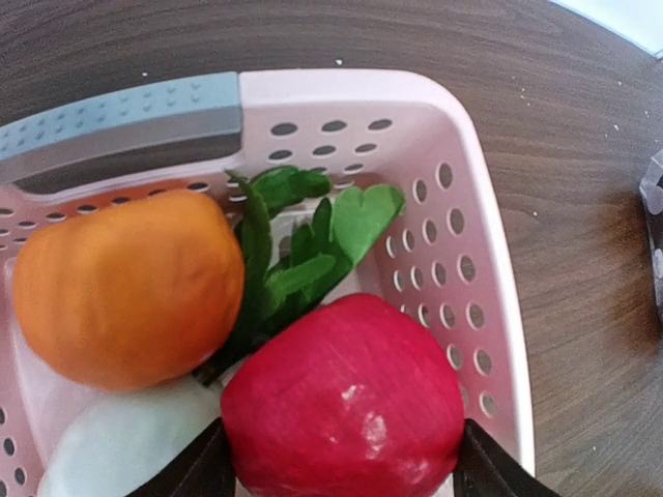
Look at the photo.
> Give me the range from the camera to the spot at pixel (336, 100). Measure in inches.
Approximately 3.4 in.
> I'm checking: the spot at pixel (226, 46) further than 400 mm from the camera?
no
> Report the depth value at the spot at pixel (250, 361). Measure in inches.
It's roughly 3.3 in from the lens.
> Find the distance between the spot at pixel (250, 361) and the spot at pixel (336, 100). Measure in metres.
My estimate is 0.071 m.
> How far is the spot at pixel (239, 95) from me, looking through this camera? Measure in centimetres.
Approximately 7.8 cm.
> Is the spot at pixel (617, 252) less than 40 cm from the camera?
yes
